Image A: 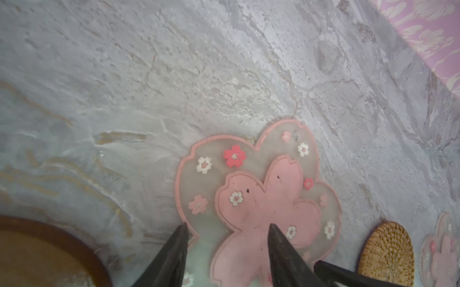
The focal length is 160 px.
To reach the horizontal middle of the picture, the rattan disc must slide left.
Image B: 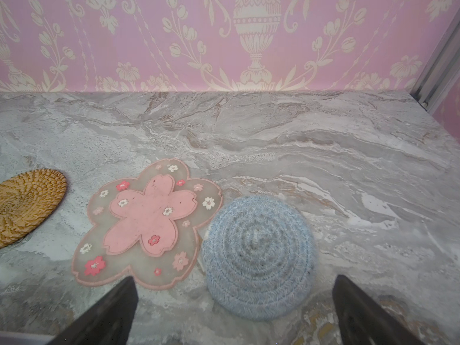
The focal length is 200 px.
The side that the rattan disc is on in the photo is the left.
